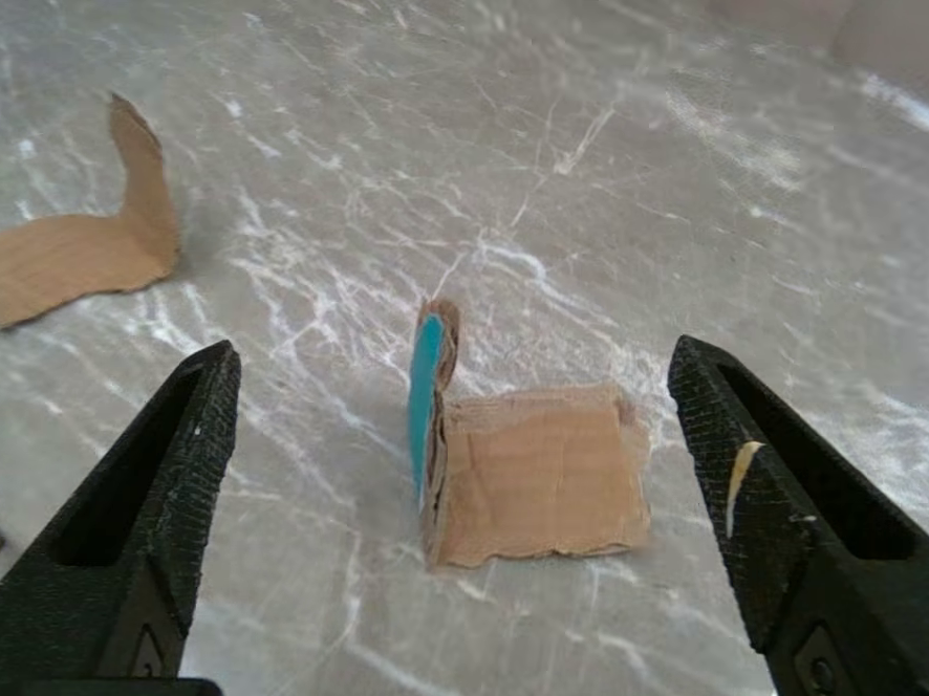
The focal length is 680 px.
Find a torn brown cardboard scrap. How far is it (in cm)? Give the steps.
Position in the image: (64, 258)
Opposite edges: (2, 326), (162, 163)
Span in the image = √((162 − 2)² + (326 − 163)²) = 228 px
Physical span ≈ 8.6 cm
Depth = focal length × physical span / span in the image = 680 × 8.6 / 228 = 25.6 cm
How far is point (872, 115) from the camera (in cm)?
39.4
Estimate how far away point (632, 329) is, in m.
0.276
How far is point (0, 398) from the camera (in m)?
0.237
